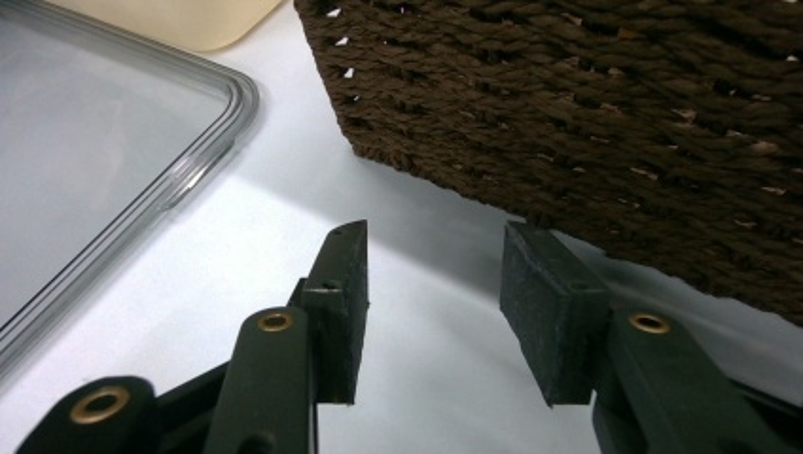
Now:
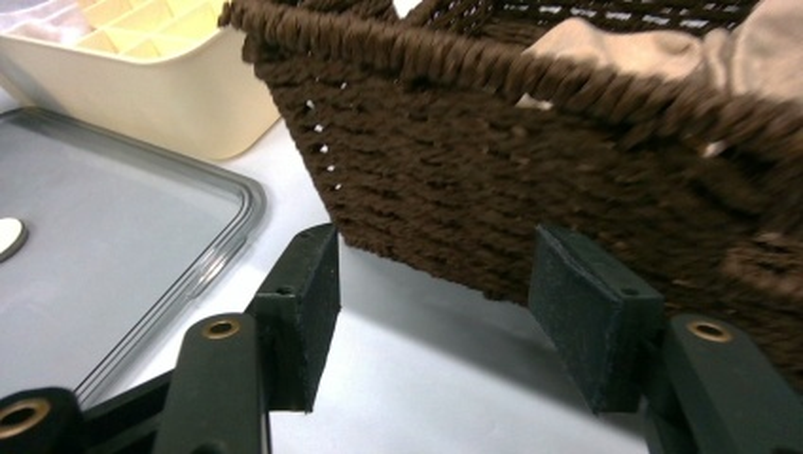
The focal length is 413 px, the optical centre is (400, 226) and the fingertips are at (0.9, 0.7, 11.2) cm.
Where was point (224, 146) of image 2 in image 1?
[212, 35]
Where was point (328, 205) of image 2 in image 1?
[340, 116]
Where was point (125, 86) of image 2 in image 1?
out of view
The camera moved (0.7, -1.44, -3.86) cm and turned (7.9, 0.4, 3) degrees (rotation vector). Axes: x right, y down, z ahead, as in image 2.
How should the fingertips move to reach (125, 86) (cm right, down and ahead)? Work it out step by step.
In image 1: out of view, so can't triangulate
Depth by eye: about 24.2 cm
Right of the camera: about -16.3 cm
Down from the camera: about -8.4 cm
Offset = (right, down, depth) - fingertips = (-16.3, -8.4, 24.2) - (0.9, 0.7, 11.2) = (-17.2, -9.1, 13.0) cm
Is that point where the fingertips would close? no
